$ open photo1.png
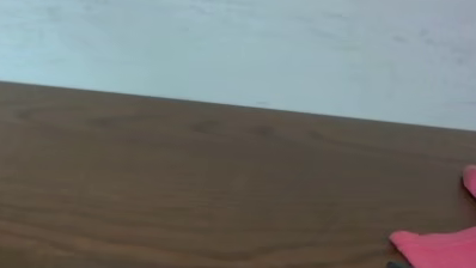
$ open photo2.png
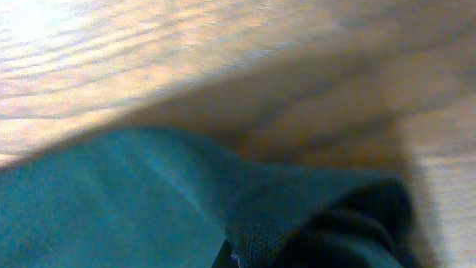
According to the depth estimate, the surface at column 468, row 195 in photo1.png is four hundred ninety millimetres from the camera.
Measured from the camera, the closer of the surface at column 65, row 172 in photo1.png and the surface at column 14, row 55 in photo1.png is the surface at column 65, row 172 in photo1.png.
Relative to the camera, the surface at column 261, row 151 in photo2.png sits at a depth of one hundred fifty-nine millimetres.
